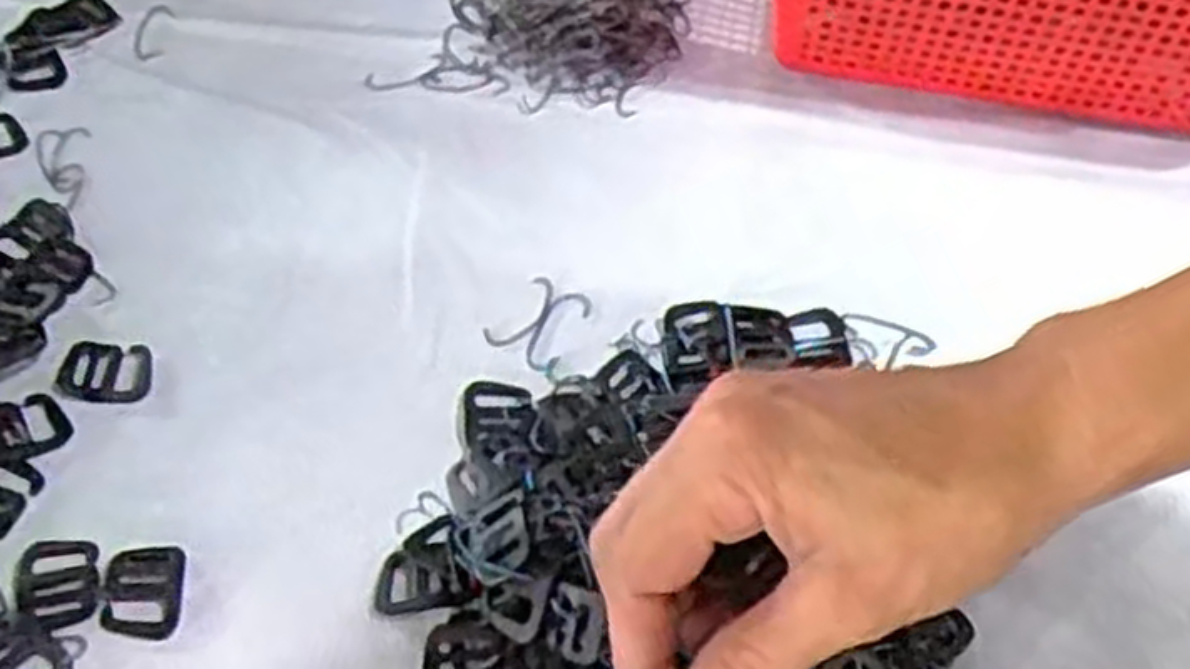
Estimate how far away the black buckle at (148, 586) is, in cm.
42.0
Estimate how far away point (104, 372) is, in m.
0.47
